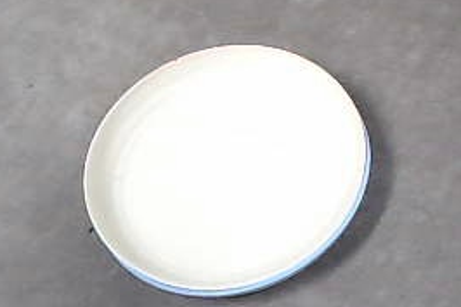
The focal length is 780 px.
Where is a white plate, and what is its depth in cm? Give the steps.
Position in the image: (227, 165)
Edge pixels: (104, 244), (349, 97)
Size in pixels = √((349 − 104)² + (244 − 97)²) = 286 px
True size ≈ 19.7 cm
Depth = focal length × true size ÷ size in pixels = 780 × 19.7 ÷ 286 = 53.7 cm
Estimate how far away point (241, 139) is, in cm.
56.7
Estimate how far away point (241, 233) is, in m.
0.53
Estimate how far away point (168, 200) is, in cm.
55.6
